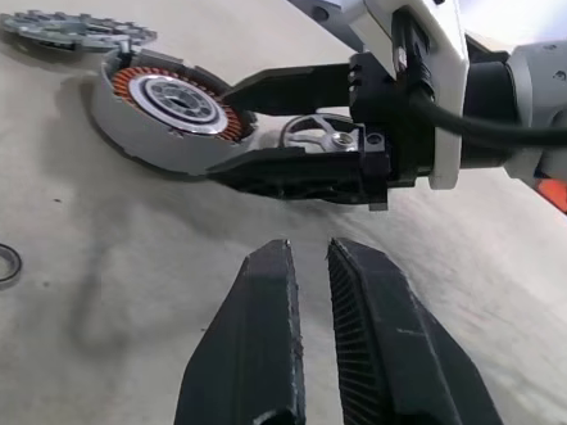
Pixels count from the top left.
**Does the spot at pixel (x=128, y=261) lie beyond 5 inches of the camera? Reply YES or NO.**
YES

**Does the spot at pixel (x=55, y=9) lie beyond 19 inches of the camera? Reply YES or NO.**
NO

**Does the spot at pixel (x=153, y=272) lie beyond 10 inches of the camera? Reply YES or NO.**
NO

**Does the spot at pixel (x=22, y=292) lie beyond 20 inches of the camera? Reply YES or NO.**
NO

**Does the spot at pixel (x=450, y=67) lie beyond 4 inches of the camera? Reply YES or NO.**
YES

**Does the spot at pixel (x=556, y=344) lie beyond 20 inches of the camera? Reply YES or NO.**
NO

